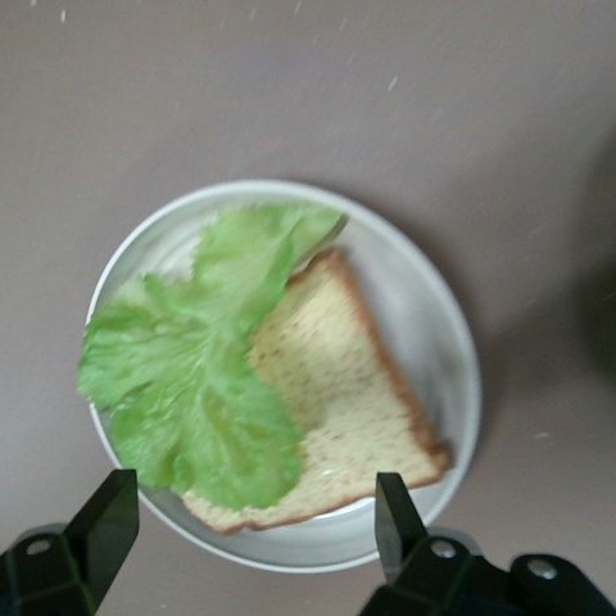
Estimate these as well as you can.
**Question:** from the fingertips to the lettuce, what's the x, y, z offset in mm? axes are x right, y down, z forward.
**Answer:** (-33, -5, 73)

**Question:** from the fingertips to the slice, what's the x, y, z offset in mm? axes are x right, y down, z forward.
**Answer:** (23, -42, 65)

